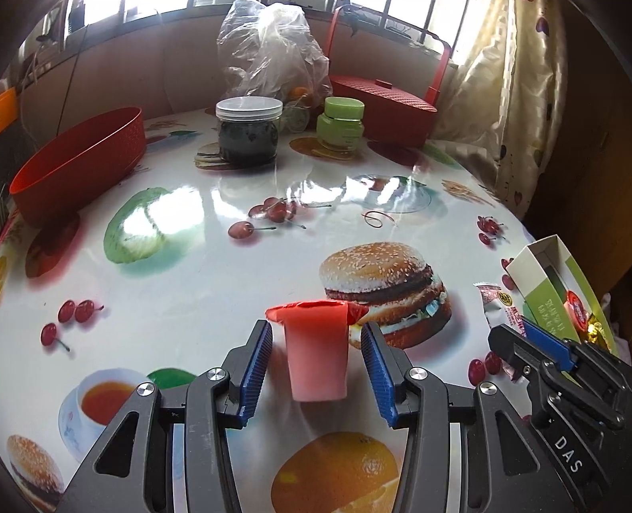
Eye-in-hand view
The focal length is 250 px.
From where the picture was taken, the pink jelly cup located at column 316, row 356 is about 3.9in away.
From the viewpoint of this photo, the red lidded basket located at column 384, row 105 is 11.9in away.
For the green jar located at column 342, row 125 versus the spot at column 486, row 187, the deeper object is the spot at column 486, row 187.
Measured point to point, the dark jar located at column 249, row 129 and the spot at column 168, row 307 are 7.3in apart.
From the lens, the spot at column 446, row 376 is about 4.9in away.
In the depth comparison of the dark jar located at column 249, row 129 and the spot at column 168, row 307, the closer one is the spot at column 168, row 307.
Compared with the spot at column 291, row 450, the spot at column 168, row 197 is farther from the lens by 3.9in.
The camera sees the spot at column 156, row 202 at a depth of 7.1in.
